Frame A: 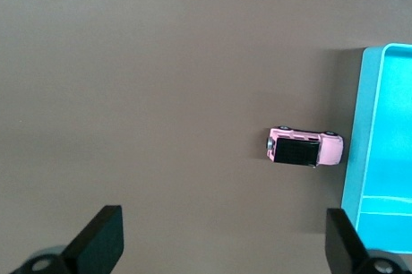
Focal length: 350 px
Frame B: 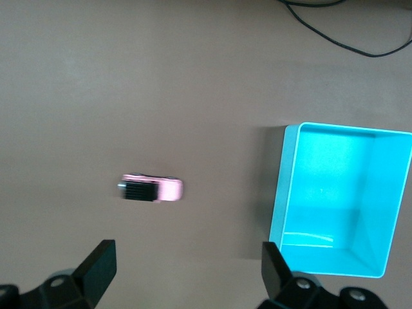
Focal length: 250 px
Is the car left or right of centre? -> left
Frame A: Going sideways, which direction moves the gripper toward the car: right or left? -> right
